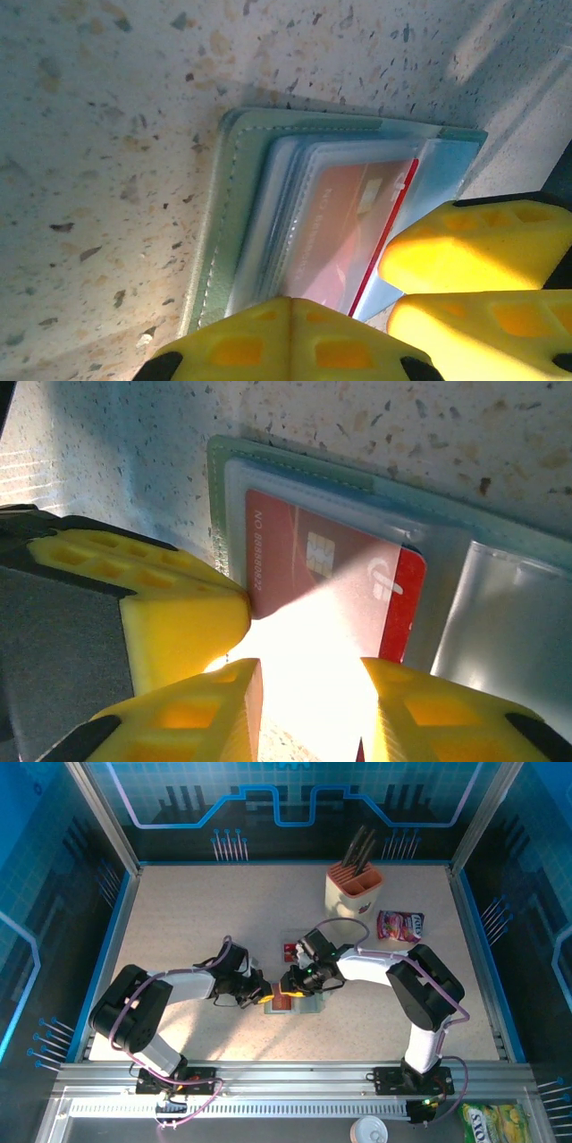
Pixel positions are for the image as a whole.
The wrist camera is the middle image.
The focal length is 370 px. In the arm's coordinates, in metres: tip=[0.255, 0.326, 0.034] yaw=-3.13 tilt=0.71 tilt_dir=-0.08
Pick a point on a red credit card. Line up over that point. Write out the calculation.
Red credit card: pixel (321, 578)
Going straight down, the gripper lands at: (338, 651)
Gap right in the image ~ -0.005 m
Gap up in the image ~ 0.022 m
Image right, in the arm's axes = (cos(yaw), sin(yaw)) = (cos(-3.13), sin(-3.13)) = (-1.000, -0.012)
Image up, in the arm's axes = (-sin(yaw), cos(yaw)) = (0.012, -1.000)
Move = gap right * image right + gap up * image up = -0.005 * (-1.000, -0.012) + 0.022 * (0.012, -1.000) = (0.005, -0.022) m
New position = tip + move = (0.255, 0.326) + (0.005, -0.022) = (0.260, 0.304) m
Distance to move = sqrt(0.005**2 + (-0.022)**2) = 0.023 m
Already lined up (within 0.02 m)? 0.023 >= 0.02, so no
